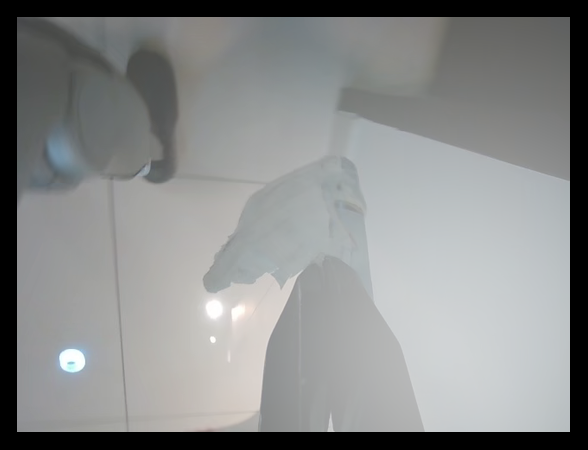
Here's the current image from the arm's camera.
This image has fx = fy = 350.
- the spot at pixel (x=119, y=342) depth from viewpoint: 73.1 centimetres
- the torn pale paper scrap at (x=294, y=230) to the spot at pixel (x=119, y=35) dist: 55.5 centimetres
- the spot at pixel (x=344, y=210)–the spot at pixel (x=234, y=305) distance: 65.7 centimetres
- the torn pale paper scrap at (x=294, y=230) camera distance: 14.0 centimetres
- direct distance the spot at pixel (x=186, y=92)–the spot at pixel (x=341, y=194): 51.8 centimetres
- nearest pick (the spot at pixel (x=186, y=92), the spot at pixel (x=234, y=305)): the spot at pixel (x=186, y=92)
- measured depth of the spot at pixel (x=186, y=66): 56.6 centimetres
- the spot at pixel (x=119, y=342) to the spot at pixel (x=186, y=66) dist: 56.5 centimetres
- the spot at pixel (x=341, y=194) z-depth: 14.3 centimetres
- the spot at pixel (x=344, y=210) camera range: 13.9 centimetres
